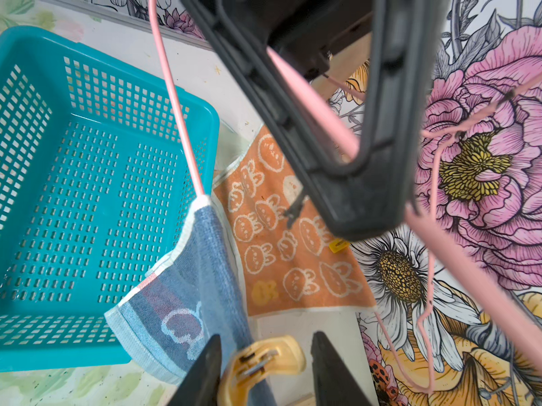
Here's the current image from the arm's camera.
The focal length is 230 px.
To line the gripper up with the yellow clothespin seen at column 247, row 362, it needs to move 8mm left.
